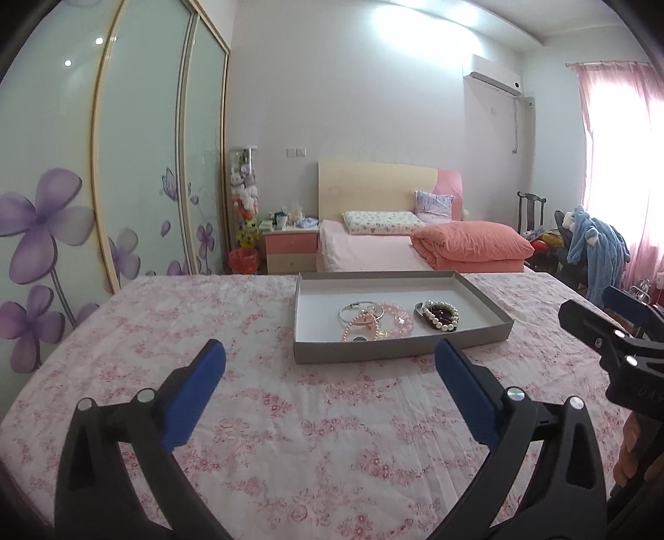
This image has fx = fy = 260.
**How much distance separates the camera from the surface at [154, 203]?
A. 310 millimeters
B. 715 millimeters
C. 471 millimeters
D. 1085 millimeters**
D

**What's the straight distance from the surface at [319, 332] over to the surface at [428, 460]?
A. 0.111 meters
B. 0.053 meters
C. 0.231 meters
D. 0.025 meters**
C

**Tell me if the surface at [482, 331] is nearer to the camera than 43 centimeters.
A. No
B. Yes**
B

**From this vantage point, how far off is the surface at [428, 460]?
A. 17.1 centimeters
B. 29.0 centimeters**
A

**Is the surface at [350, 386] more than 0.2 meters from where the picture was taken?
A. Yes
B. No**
A

